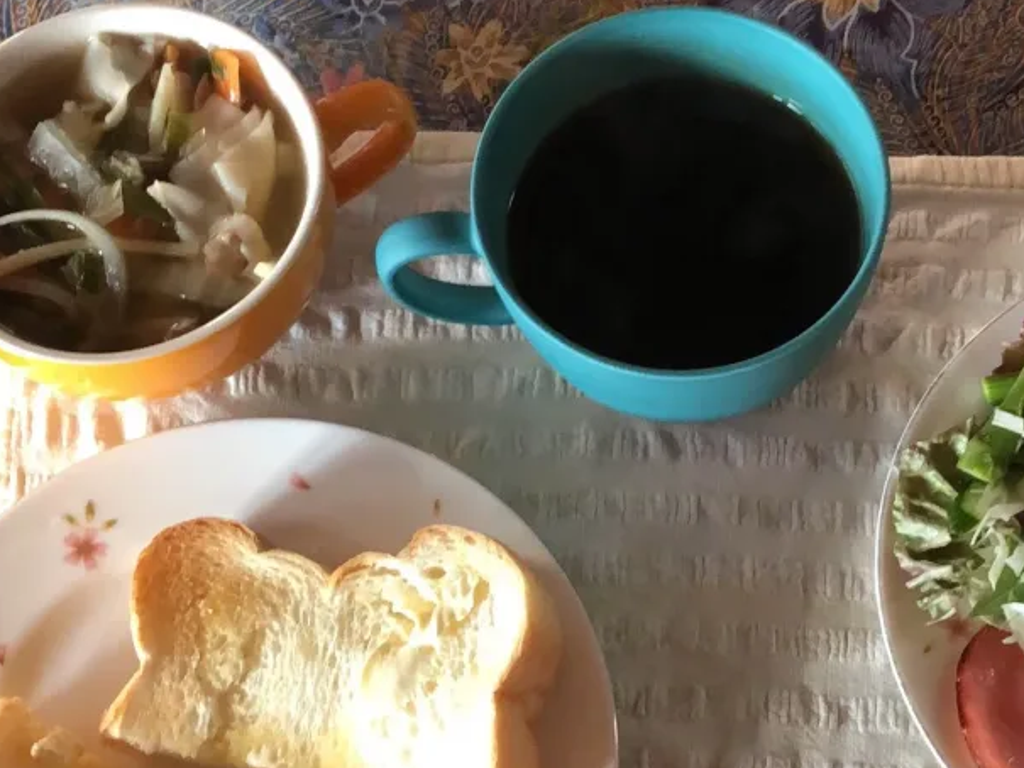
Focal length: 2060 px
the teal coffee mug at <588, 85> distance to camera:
52.3 cm.
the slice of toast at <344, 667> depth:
51.6 cm.
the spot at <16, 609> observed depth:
51.8 cm.
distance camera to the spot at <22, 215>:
51.6 cm.
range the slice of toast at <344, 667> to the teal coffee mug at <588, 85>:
16.0 cm.
